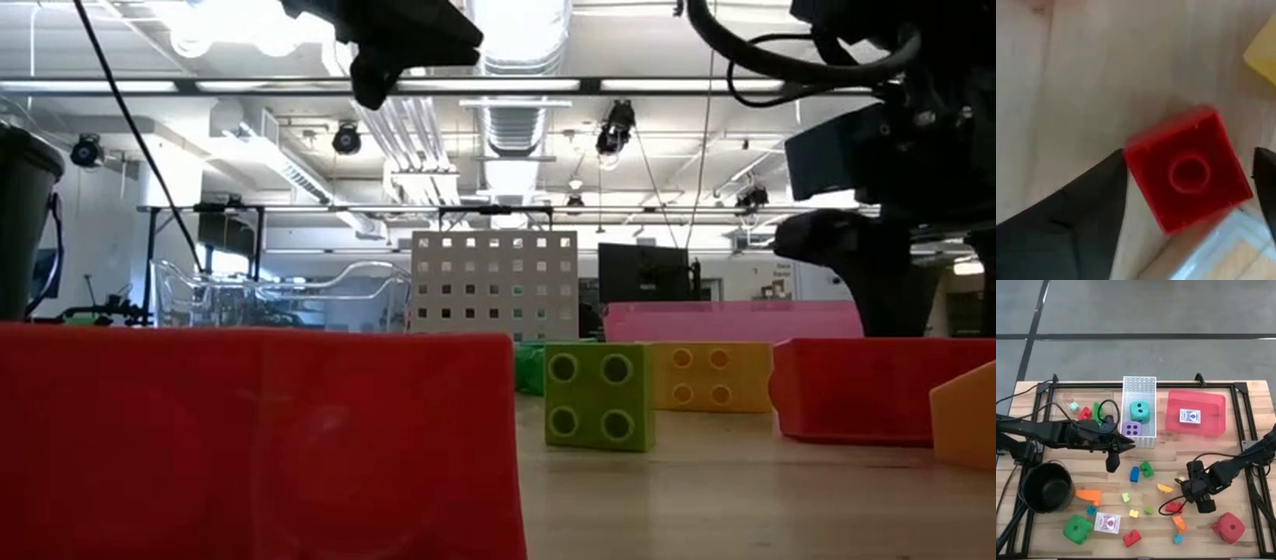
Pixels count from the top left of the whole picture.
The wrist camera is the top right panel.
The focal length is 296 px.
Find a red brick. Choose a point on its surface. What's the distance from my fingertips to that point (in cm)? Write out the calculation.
Where the fingertips would meet: pixel (1198, 167), depth ≈ 10.9 cm
Red brick: pixel (1188, 179), depth ≈ 9.6 cm
Ahead = object depth - fingertip depth = 9.6 - 10.9 = -1.3 cm
Right of the fingertips ≈ -0.5 cm
Down from the fingertips ≈ 0.2 cm
Total distance = √(ahead² + right² + down²) = √((-1.3)² + (-0.5)² + 0.2²) = 1.4 cm
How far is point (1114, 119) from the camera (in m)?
0.114
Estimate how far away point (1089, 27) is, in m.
0.107
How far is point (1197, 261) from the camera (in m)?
0.104
